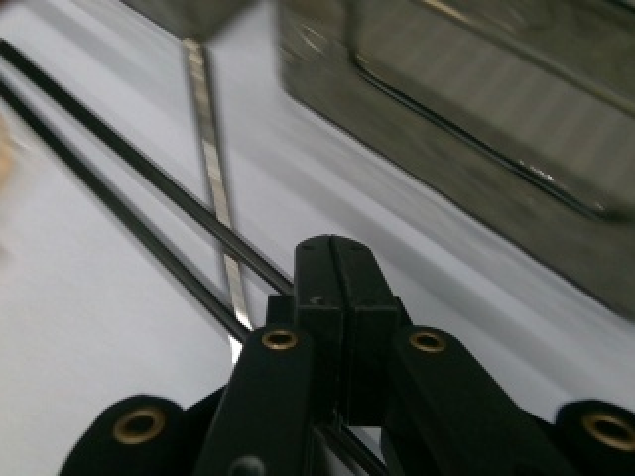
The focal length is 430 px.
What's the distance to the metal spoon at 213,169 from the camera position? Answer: 152 millimeters
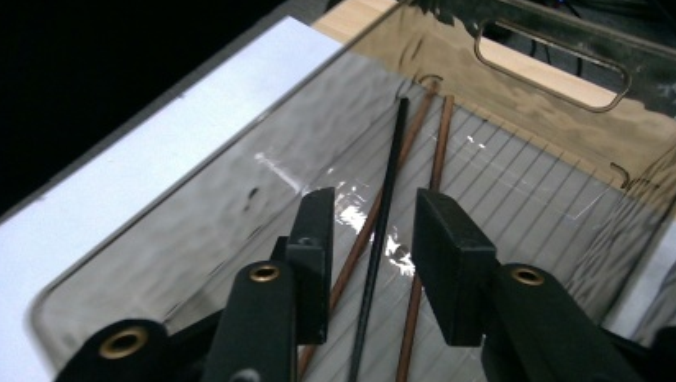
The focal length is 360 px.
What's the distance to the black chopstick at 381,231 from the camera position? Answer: 208 millimeters
